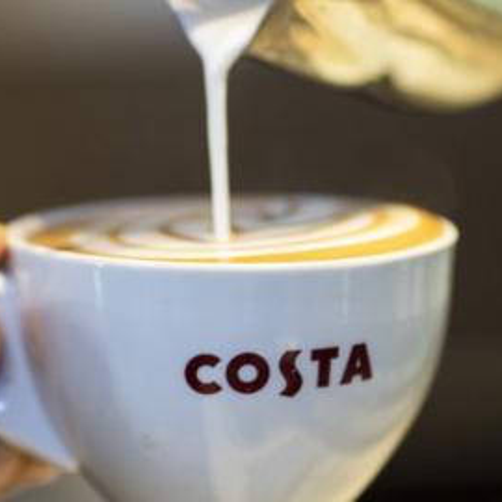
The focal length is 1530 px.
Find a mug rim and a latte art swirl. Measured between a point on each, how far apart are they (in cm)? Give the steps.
Mug rim: pixel (41, 216), depth ≈ 39.8 cm
Latte art swirl: pixel (248, 229), depth ≈ 38.2 cm
Difference in the image plane ≈ 5.3 cm
Depth difference = 39.8 - 38.2 = 1.6 cm
Straight-line distance = √(difference in the image plane² + depth difference²) = √(5.3² + 1.6²) = 5.5 cm
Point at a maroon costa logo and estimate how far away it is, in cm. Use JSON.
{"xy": [287, 367], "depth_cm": 32.0}
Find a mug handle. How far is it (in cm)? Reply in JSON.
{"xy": [8, 380], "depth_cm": 35.9}
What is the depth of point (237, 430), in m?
0.325
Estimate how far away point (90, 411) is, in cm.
33.9
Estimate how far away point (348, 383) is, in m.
0.327
